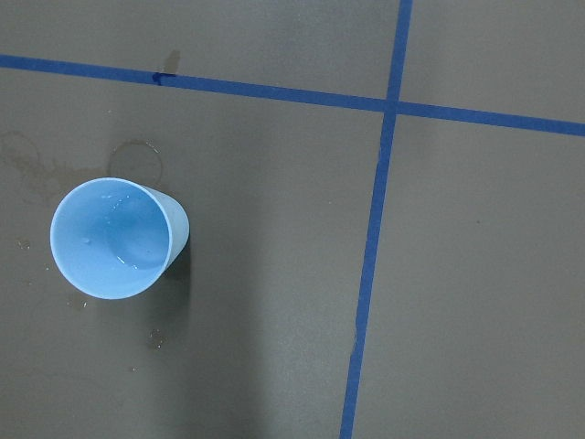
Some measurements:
Q: What is the distance between the surface at (88, 375) and the cup @ (117, 238), measured point to point in mm? Just the number.
A: 125
Q: How much distance separates the camera from the surface at (45, 382) in mm? Just the number.
A: 362
Q: The cup @ (117, 238) is how far from the camera in mm? Just the number.
A: 343
